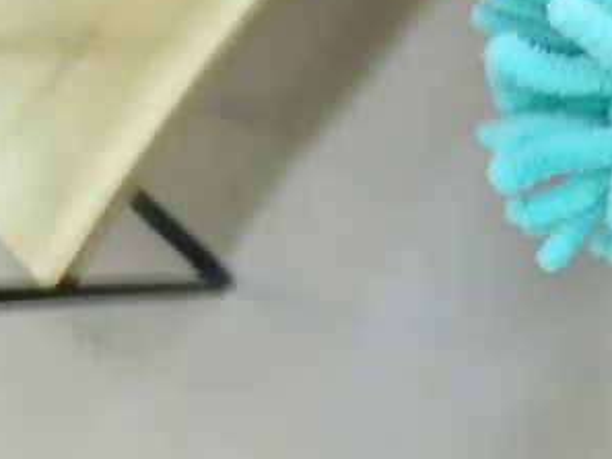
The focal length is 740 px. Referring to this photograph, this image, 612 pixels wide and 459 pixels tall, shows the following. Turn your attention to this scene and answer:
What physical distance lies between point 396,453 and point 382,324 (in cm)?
6.9

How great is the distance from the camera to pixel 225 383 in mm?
378

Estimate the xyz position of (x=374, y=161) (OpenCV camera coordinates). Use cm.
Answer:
(3.5, -3.6, 39.1)

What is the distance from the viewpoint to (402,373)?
0.38 metres

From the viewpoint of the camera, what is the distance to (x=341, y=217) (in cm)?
38.7

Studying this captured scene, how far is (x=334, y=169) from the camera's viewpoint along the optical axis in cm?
39.1

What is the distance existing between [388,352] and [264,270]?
7.7 cm

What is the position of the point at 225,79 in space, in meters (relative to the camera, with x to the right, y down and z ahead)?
(-0.044, -0.082, 0.398)

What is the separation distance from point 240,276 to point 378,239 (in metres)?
0.07

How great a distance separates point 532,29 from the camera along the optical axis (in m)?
0.14

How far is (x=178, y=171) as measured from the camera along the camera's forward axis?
392mm

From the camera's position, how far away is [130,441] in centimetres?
37.5

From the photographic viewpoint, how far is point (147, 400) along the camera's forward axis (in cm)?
37.7

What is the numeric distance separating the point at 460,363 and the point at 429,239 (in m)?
0.07
